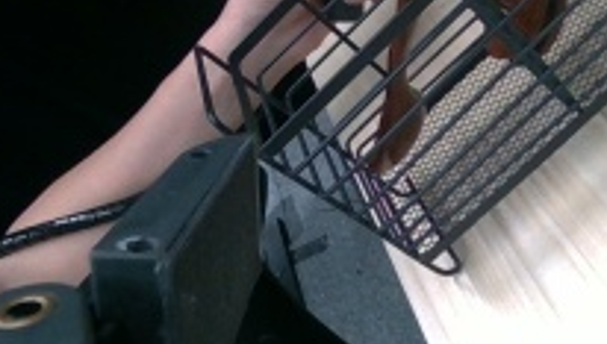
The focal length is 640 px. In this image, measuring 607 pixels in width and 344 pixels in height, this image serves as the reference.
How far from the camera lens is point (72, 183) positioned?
430 millimetres

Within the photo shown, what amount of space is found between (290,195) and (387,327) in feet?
1.717

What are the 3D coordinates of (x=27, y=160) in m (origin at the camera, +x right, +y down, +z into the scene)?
(-0.490, -0.024, 1.227)

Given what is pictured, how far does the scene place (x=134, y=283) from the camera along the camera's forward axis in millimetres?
70

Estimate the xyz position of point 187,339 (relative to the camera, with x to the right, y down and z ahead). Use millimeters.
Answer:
(-13, 19, 75)

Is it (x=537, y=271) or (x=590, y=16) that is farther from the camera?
(x=590, y=16)

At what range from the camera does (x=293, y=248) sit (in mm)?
1507

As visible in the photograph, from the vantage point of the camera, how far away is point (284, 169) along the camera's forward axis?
245 mm

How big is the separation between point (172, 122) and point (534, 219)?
0.222 meters

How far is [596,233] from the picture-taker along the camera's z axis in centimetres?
26.1

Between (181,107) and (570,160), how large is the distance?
228 mm

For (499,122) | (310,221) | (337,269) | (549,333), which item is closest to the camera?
(549,333)

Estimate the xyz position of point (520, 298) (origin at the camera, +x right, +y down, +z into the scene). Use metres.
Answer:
(0.096, 0.056, 0.276)

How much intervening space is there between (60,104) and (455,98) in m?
1.043

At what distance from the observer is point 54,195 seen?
1.426ft

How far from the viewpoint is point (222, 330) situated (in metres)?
0.087

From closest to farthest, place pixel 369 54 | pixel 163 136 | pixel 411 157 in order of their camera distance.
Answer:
pixel 369 54 → pixel 411 157 → pixel 163 136

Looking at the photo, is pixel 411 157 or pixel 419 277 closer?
pixel 419 277

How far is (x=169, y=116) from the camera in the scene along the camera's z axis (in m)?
0.399

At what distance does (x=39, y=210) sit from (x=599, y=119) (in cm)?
34.4

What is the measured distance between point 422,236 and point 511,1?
12.2 centimetres

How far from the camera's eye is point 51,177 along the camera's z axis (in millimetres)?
1257

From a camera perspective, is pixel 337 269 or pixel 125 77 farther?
pixel 337 269
